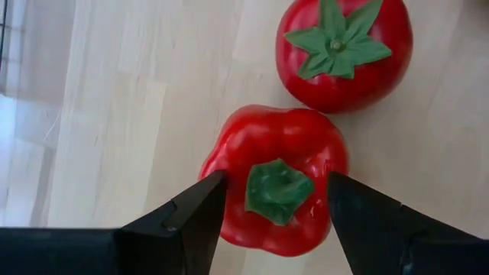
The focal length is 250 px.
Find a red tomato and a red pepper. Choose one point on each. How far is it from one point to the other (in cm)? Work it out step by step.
Red tomato: at (344, 50), depth ≈ 10.4 cm
Red pepper: at (276, 177), depth ≈ 9.9 cm
Offset in the image plane ≈ 6.1 cm
Depth offset = 10.4 - 9.9 = 0.5 cm
Straight-line distance = √(offset in the image plane² + depth offset²) = √(6.1² + 0.5²) = 6.1 cm
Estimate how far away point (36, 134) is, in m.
0.207
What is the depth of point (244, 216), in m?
0.104
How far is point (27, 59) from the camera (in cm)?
20.0
